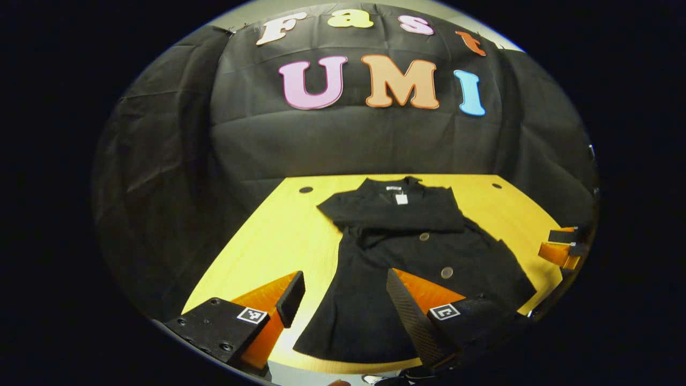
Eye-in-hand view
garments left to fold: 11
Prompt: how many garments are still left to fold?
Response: there are 11 garments left to fold.

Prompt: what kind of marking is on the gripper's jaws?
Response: each jaw has a small square black and white marker on it.

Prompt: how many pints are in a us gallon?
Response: there are 8 pints in a us gallon.

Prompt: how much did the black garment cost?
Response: can't tell from the photo

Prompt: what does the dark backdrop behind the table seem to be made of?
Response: it looks like it's made of fabric, with creases showing in it.

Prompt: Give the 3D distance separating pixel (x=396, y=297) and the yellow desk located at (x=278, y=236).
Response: 12.6 inches

